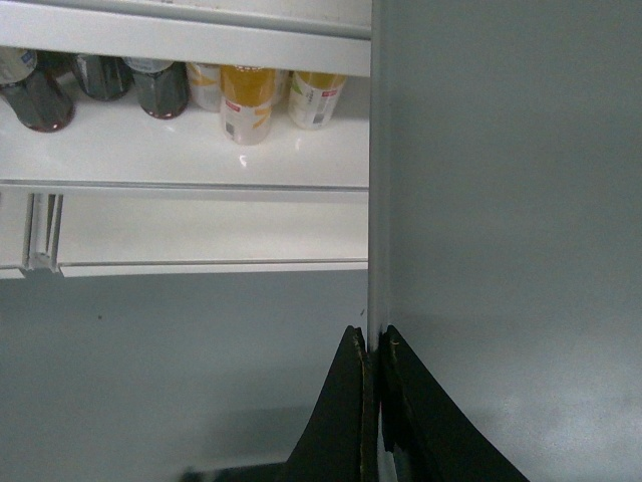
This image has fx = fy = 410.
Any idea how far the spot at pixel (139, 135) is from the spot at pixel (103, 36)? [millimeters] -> 291 mm
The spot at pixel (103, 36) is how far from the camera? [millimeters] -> 256 mm
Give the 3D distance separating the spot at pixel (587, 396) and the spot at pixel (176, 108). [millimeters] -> 554 mm
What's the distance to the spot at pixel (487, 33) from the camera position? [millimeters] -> 134 mm
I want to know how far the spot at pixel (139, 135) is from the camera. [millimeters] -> 526 mm
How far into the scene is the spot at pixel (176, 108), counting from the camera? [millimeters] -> 535 mm
